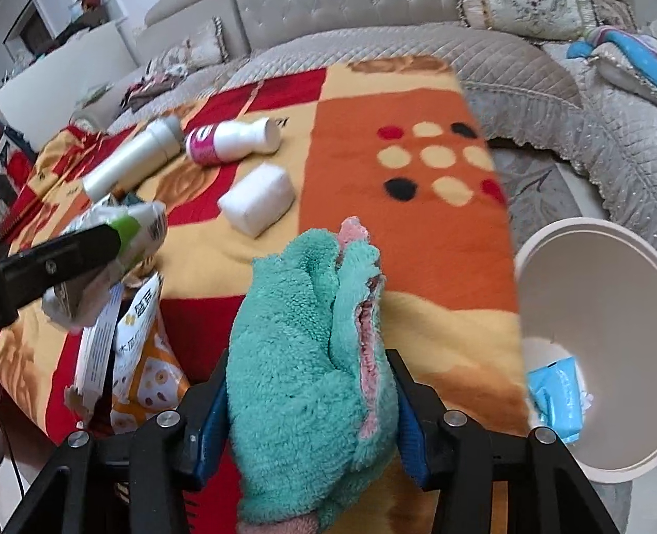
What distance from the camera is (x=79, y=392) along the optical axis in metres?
0.16

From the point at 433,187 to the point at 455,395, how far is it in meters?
0.16

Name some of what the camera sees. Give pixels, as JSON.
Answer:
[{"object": "bin", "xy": [612, 349]}]

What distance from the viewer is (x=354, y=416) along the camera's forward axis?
0.08 m

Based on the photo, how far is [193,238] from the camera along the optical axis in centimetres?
28.2

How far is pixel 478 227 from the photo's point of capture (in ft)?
0.69

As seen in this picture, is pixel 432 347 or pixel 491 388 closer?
pixel 491 388

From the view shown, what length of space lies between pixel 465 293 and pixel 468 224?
59mm

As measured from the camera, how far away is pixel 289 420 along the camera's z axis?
3.04 inches

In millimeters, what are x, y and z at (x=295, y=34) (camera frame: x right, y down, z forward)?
(-141, -1196, 1314)

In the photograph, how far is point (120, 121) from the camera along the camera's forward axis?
1284mm

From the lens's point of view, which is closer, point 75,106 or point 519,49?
point 519,49

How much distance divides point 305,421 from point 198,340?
0.510ft

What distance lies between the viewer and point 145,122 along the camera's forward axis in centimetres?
65.6

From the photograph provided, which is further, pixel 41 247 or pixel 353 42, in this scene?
pixel 353 42

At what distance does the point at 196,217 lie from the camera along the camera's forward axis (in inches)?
11.93

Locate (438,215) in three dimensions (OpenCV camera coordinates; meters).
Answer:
(0.081, -0.038, 0.225)

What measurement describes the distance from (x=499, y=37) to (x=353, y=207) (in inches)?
46.30
